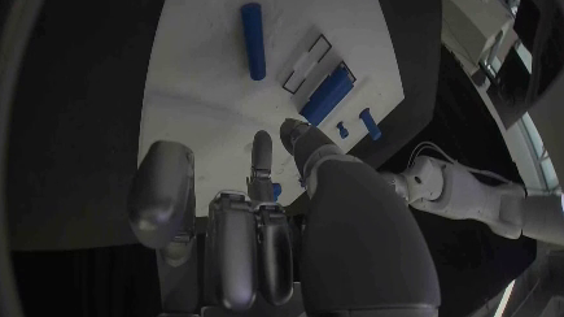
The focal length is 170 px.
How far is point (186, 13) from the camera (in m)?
0.085
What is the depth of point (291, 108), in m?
0.209
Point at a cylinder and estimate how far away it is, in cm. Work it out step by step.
Location: (253, 40)
Edge pixels: (249, 3), (259, 80)
Apparent span = √((259 - 249)² + (80 - 3)²) = 78 px
Real span ≈ 5.4 cm
Distance = focal length × real span / apparent span = 170 × 5.4 / 78 = 11.8 cm
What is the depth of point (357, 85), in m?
0.220
